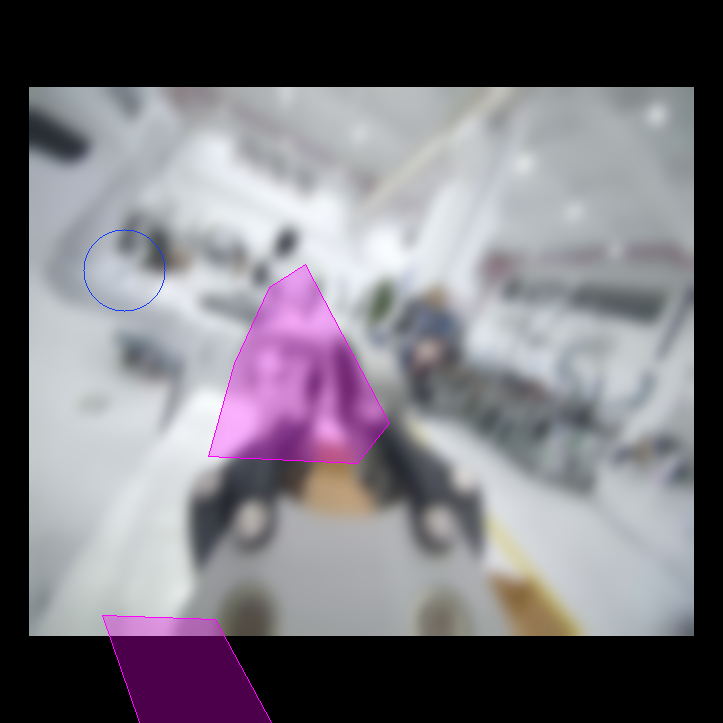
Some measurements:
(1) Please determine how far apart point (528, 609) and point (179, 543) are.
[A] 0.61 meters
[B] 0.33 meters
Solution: A
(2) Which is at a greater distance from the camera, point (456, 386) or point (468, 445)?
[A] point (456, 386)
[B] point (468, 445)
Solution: A
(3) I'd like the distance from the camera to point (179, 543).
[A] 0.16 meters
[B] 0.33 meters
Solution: B
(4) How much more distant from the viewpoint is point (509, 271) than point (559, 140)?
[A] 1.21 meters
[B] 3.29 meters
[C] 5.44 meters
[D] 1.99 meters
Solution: B
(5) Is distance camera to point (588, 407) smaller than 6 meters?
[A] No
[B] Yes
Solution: B
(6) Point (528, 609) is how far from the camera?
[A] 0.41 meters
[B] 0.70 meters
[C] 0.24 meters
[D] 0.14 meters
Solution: A
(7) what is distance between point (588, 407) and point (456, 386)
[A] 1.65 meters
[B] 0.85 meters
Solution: A
